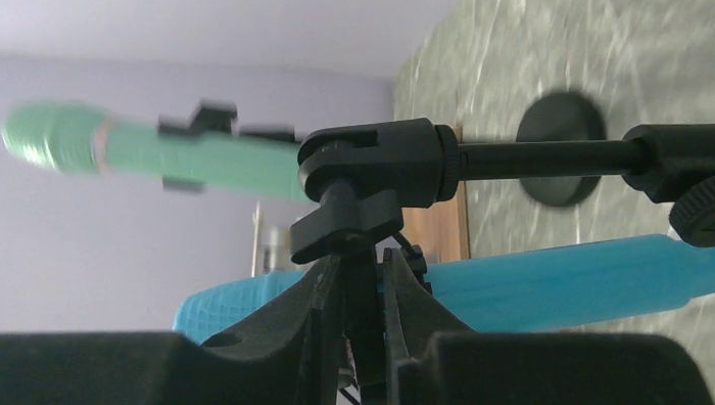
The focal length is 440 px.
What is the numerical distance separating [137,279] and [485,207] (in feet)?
2.04

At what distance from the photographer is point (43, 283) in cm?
76.9

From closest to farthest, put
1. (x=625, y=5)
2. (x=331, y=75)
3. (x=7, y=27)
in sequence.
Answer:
(x=625, y=5), (x=7, y=27), (x=331, y=75)

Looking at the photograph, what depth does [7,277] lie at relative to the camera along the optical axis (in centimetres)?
75.9

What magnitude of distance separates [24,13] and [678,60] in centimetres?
81.1

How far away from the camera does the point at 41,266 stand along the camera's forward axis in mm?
771

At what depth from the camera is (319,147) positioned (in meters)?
0.12

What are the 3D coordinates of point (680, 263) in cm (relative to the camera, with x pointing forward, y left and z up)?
(14.4, -11.0, -2.1)

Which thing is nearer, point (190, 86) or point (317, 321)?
point (317, 321)

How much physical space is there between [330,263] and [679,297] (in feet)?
0.39

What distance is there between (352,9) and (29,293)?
27.61 inches

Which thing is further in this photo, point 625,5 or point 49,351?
point 625,5

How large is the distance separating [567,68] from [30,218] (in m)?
0.85

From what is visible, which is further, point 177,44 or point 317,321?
point 177,44

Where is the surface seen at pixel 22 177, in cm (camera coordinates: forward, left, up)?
(77.4, 56.4, 4.3)

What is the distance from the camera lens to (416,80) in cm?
75.8

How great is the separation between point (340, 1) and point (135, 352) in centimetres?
64.6

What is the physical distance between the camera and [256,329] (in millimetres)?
80

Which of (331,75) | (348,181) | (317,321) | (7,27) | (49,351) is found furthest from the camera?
(331,75)

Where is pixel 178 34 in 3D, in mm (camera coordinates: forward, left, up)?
(726, 289, 272)

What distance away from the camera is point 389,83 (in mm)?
927

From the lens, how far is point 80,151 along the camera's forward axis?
284 millimetres

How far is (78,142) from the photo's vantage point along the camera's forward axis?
11.12 inches
